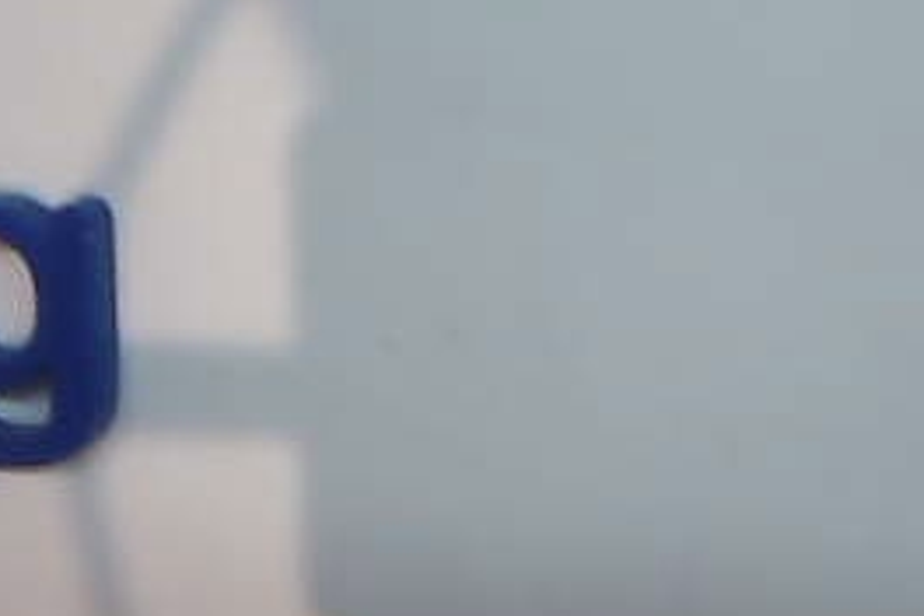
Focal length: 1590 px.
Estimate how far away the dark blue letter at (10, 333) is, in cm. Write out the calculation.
Physical span ≈ 3.2 cm
Endpoints: (3, 193), (18, 465)
Span in the image = √((18 - 3)² + (465 - 193)²) = 272 px
Distance = focal length · physical span / span in the image = 1590 · 3.2 / 272 = 18.7 cm
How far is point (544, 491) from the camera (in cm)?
18.7
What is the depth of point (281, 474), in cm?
18.9
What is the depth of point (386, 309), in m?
0.184
